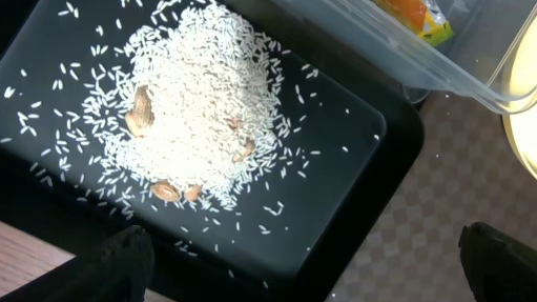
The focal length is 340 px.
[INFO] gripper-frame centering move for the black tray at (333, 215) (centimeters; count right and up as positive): (2.3, -11.0)
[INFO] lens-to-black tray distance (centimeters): 26.8
